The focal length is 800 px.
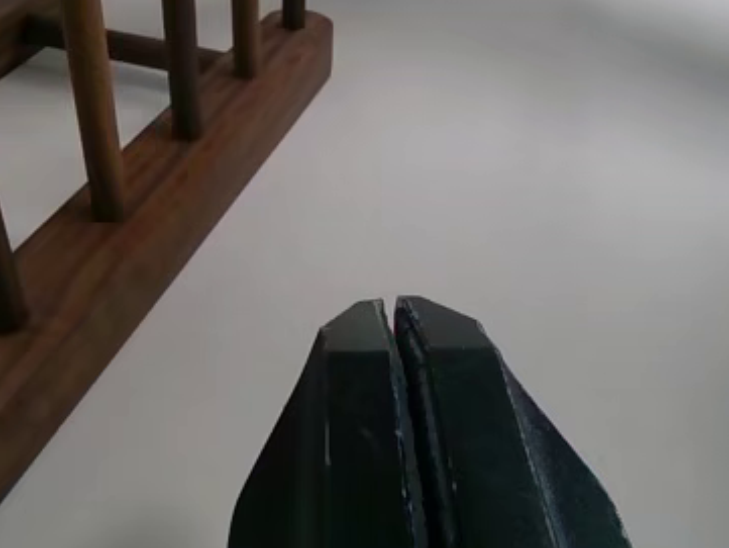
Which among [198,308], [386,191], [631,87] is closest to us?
[198,308]

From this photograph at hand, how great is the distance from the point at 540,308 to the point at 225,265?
0.076 meters

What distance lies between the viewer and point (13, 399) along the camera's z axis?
137 millimetres

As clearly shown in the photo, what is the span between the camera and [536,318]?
189mm

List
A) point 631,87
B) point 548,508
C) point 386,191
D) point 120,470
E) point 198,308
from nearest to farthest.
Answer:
point 548,508 → point 120,470 → point 198,308 → point 386,191 → point 631,87

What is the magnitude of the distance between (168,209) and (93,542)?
0.077 meters

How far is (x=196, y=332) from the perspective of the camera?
17.6cm

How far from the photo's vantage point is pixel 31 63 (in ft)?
0.866

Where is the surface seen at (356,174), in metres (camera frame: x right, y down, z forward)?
(-0.003, -0.029, 0.230)

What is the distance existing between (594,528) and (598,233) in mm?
161

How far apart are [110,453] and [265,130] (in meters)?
0.110

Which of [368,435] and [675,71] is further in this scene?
[675,71]

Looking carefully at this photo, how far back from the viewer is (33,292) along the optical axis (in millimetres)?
155

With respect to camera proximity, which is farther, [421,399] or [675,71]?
[675,71]

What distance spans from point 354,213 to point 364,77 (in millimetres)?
79

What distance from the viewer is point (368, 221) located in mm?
213

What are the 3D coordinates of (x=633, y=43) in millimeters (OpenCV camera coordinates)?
(104, -90, 313)

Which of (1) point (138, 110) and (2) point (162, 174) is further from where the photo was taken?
(1) point (138, 110)

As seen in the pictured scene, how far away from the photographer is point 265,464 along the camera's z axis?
7.1 centimetres

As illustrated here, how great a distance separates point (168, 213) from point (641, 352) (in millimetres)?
112

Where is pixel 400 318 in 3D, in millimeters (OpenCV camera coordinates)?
(4, 5, 94)

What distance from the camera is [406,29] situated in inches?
12.07

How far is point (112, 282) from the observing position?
163 millimetres
